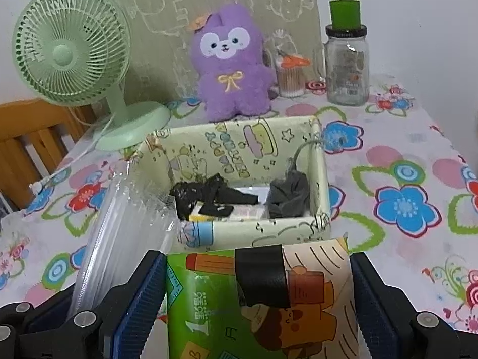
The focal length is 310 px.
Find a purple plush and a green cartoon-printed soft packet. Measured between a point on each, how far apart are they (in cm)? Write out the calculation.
Purple plush: at (231, 63), depth ≈ 51.1 cm
Green cartoon-printed soft packet: at (263, 323), depth ≈ 9.6 cm
Difference across the image ≈ 24.8 cm
Depth difference = 51.1 − 9.6 = 41.5 cm
Distance = √(difference across the image² + depth difference²) = √(24.8² + 41.5²) = 48.3 cm
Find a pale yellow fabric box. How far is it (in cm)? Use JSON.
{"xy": [253, 229], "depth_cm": 21.3}
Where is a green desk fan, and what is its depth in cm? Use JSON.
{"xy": [72, 58], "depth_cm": 38.8}
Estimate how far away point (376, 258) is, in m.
0.28
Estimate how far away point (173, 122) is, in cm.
58.9
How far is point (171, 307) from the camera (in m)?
0.10
